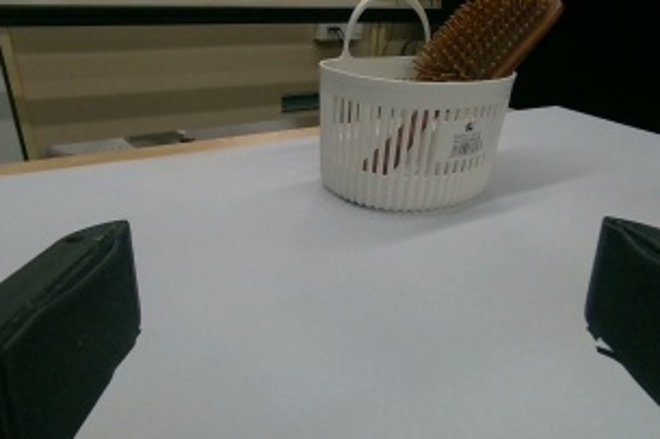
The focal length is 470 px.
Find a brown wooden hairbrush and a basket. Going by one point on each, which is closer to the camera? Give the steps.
Brown wooden hairbrush: at (500, 22), depth ≈ 38.7 cm
Basket: at (407, 130), depth ≈ 33.2 cm
Depths: 33.2 < 38.7
Closer: basket
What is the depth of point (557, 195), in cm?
40.7
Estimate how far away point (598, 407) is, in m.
0.20
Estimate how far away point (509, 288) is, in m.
0.28
